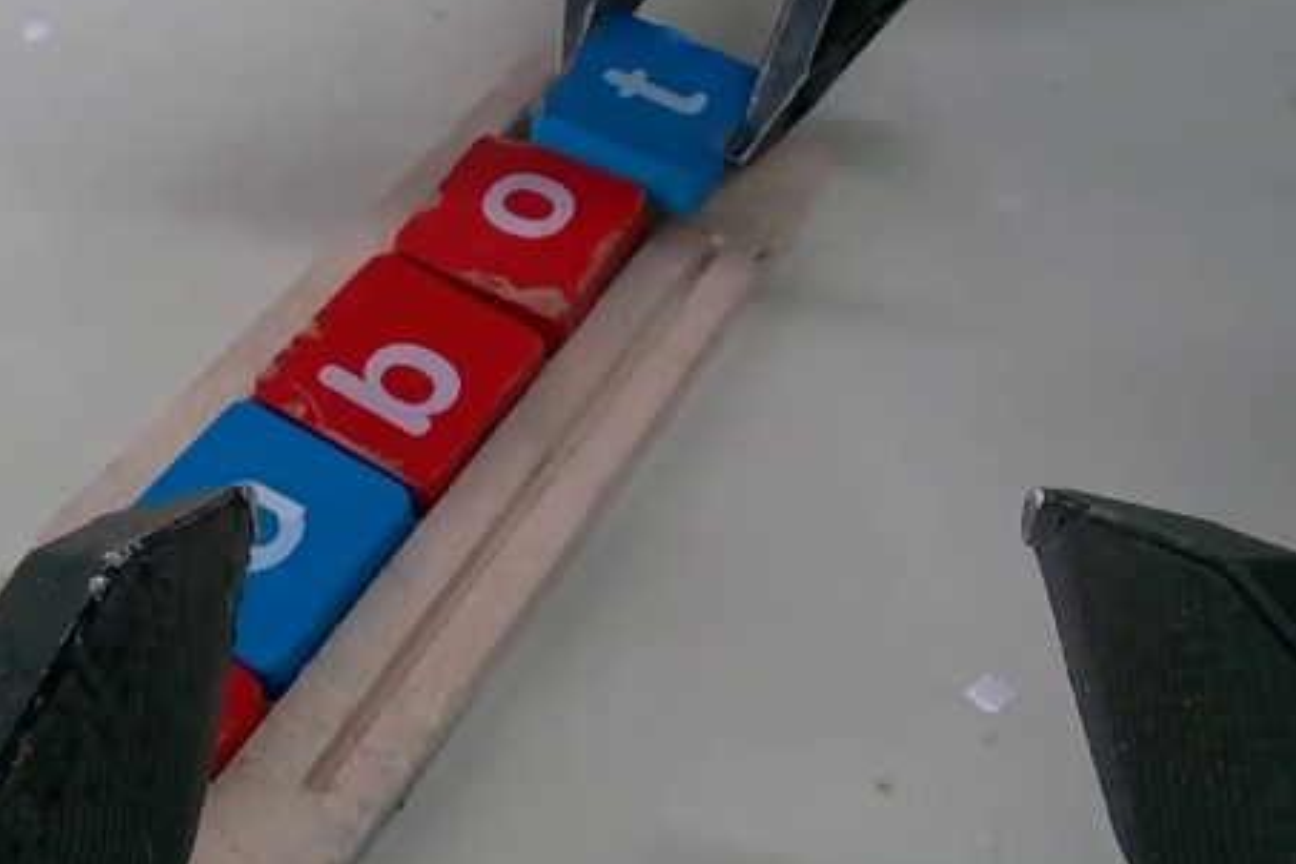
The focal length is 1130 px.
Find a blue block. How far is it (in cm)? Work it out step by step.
Position in the image: (650, 104)
Edges: (573, 69), (726, 147)
Span in the image = √((726 - 573)² + (147 - 69)²) = 172 px
Real span ≈ 3.0 cm
Depth = focal length × real span / span in the image = 1130 × 3.0 / 172 = 19.7 cm
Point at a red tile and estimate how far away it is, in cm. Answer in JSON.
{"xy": [530, 227], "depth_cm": 17.8}
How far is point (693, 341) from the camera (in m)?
0.17
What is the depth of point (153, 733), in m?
0.08
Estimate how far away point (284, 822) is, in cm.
12.6
